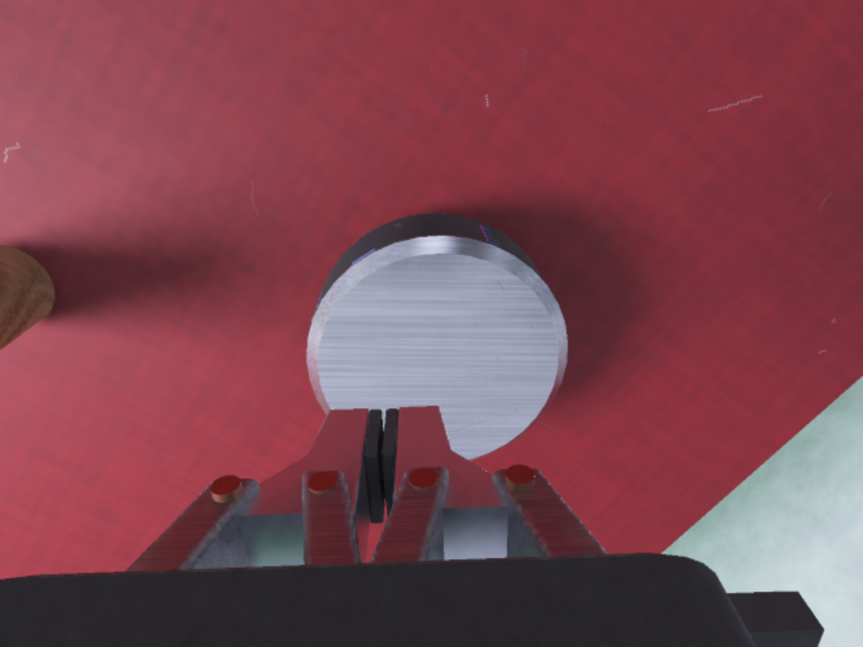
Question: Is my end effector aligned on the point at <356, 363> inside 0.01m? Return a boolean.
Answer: False

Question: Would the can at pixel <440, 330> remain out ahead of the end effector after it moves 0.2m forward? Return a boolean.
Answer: False

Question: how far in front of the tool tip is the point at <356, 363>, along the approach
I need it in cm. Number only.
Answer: 6.3

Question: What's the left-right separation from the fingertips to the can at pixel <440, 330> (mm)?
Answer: right 13

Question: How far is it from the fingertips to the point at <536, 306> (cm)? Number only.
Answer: 7.8

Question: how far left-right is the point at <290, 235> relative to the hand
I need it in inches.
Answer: left 1.5

